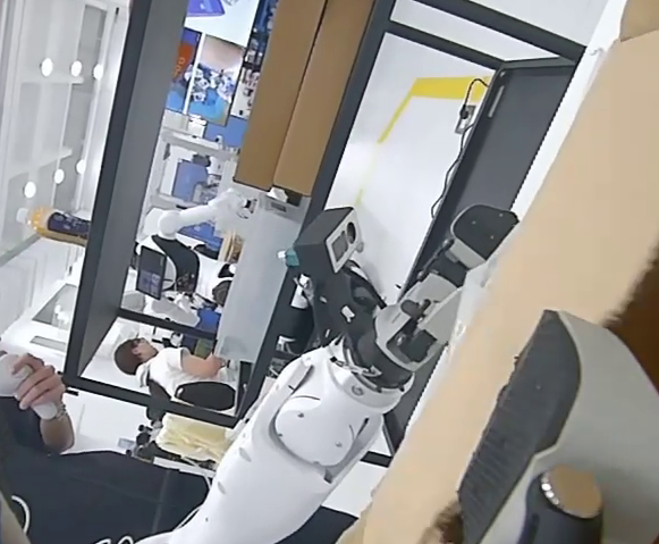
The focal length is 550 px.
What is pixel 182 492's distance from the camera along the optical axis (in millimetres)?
890

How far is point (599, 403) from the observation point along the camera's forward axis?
0.085 metres

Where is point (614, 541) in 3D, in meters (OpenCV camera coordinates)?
(0.041, 0.039, 0.082)

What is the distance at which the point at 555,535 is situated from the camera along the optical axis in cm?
7.4

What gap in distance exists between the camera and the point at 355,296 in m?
0.455

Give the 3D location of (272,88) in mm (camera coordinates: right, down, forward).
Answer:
(-83, -257, 794)

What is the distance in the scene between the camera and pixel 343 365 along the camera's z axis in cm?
47.5

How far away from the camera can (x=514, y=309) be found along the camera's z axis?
0.221 meters

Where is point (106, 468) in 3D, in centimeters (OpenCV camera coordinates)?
(-37.8, 33.8, 89.8)

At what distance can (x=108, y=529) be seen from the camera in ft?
2.618

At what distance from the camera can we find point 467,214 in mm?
444

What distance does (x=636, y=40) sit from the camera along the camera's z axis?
0.199m
